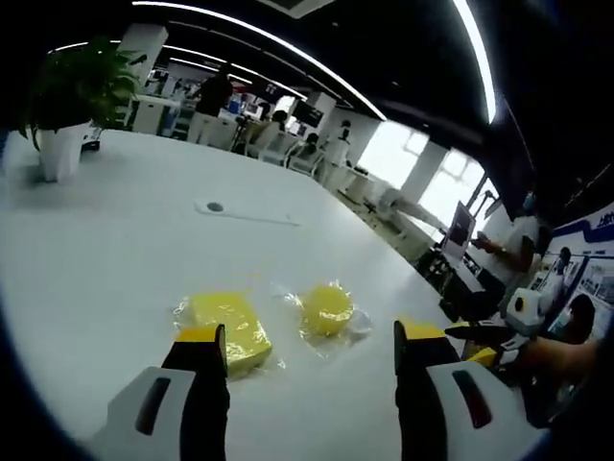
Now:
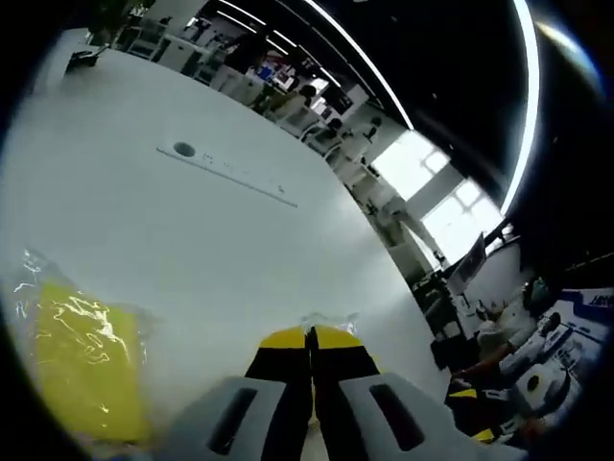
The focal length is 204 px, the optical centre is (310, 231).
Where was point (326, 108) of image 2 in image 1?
[300, 125]
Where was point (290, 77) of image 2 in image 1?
[258, 106]
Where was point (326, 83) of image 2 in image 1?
[292, 98]
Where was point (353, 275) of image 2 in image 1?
[356, 262]
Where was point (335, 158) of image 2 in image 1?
[322, 169]
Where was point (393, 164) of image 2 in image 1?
[378, 158]
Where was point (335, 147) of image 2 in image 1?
[319, 160]
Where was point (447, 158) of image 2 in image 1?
[426, 137]
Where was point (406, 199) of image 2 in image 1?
[399, 187]
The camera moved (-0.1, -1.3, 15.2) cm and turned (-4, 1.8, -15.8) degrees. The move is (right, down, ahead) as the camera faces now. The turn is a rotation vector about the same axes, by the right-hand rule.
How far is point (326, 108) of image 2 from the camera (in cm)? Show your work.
Same point in image 1: (300, 125)
Lens distortion: too large to triangulate
Depth by eye ~ 313.3 cm
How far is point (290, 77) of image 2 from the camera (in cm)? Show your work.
Same point in image 1: (258, 106)
Lens distortion: too large to triangulate
Depth by eye ~ 255.2 cm
